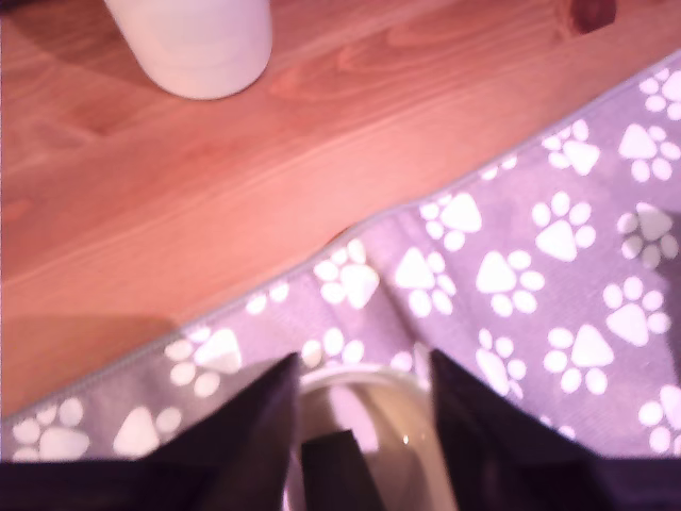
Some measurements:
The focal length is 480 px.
Of the point at 370,398 and the point at 300,21, which one is farther from the camera? Format: JSON Answer: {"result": "point at 300,21"}
What is the distance between the camera and the point at 662,404? In cm, please. Format: JSON Answer: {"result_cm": 22}
Estimate the true distance between the point at 659,208 and the wooden worktop seen at 160,213. In cm, please. Format: JSON Answer: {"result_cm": 25}
Determine whether the wooden worktop seen at 160,213 is located at a distance greater than 10 centimeters from the camera. Format: JSON Answer: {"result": true}
